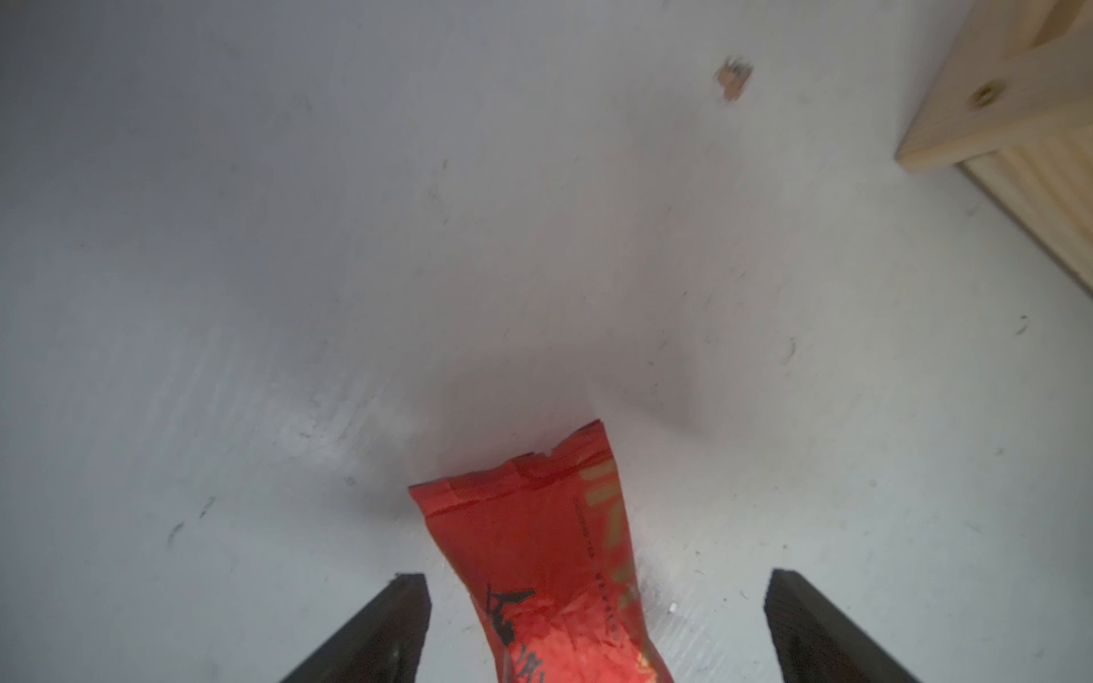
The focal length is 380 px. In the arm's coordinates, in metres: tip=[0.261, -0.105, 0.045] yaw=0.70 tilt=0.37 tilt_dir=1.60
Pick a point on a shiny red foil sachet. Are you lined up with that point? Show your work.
Shiny red foil sachet: at (531, 550)
Going straight down, the gripper lands at: (568, 548)
Gap right in the image: about -0.011 m
Gap up in the image: about 0.000 m
Image right, in the arm's axes = (cos(yaw), sin(yaw)) = (cos(0.70), sin(0.70)) = (0.765, 0.644)
Image up, in the arm's axes = (-sin(yaw), cos(yaw)) = (-0.644, 0.765)
Move = gap right * image right + gap up * image up = -0.011 * (0.765, 0.644) + 0.000 * (-0.644, 0.765) = (-0.008, -0.007) m
Target = tip + move = (0.261, -0.105) + (-0.008, -0.007) = (0.253, -0.112) m
Distance to move = sqrt((-0.008)^2 + (-0.007)^2) = 0.011 m
Lined up (within 0.02 m)? 0.011 < 0.02, so yes
